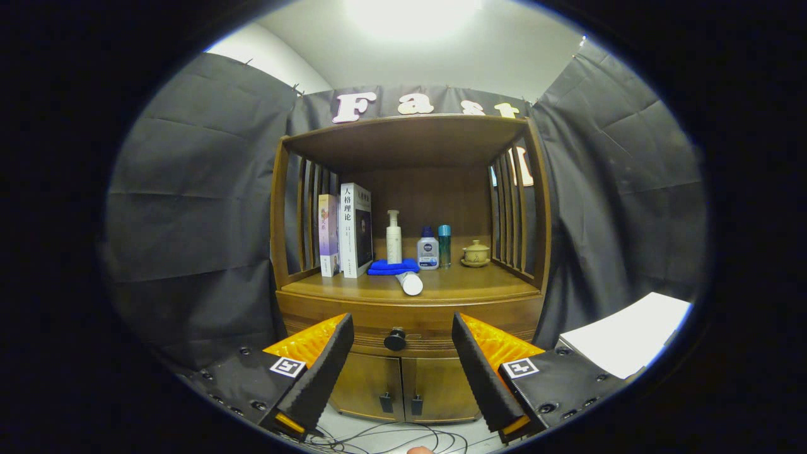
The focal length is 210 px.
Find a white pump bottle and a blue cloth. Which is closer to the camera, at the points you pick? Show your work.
White pump bottle: at (393, 231), depth ≈ 60.5 cm
Blue cloth: at (382, 268), depth ≈ 53.1 cm
Comparison: 53.1 < 60.5
Answer: blue cloth
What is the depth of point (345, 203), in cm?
50.4
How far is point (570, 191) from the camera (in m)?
0.949
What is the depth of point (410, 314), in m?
0.336
